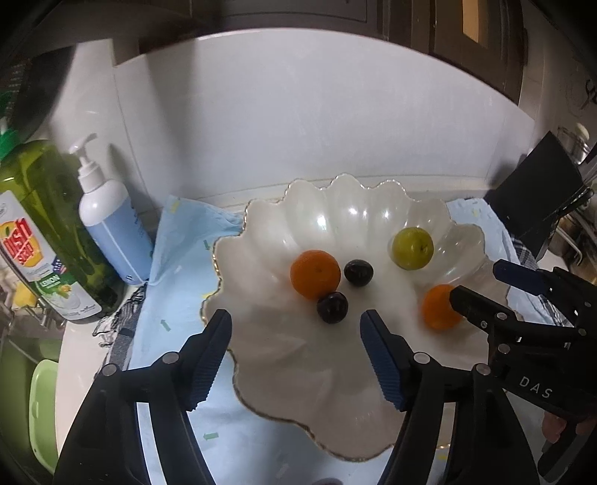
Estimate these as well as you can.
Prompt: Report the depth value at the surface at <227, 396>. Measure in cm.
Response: Roughly 15.7 centimeters.

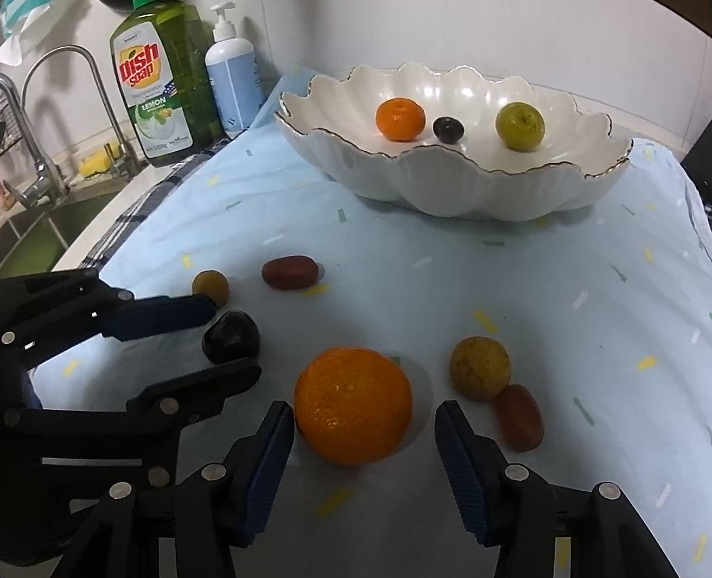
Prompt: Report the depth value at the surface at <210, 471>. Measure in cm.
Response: Roughly 6.9 centimeters.

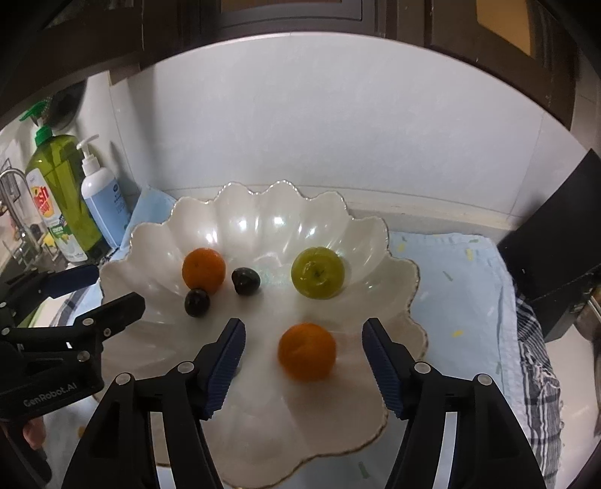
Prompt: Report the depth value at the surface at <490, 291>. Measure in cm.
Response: Roughly 20.6 centimeters.

